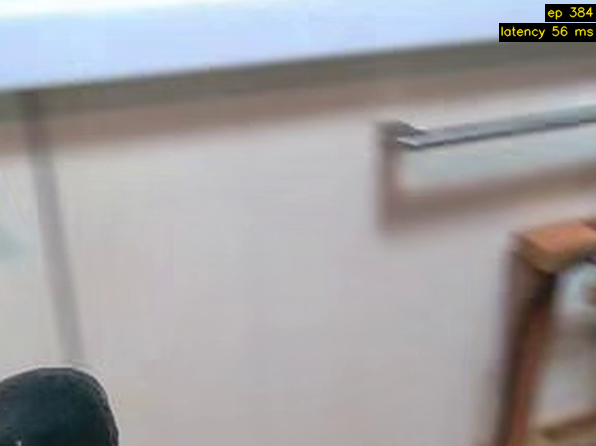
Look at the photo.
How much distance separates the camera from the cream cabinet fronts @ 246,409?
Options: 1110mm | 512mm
512mm
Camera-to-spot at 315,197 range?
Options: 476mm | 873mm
476mm
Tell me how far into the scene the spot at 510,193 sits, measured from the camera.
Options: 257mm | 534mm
534mm
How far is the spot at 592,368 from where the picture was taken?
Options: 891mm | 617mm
617mm
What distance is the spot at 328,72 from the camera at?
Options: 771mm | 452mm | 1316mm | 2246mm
452mm
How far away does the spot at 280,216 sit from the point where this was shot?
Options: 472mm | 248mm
472mm
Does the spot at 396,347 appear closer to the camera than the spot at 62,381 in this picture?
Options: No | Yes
No
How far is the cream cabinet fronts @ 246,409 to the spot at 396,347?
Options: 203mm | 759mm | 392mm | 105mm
105mm
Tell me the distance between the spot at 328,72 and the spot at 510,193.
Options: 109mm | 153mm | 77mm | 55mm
153mm
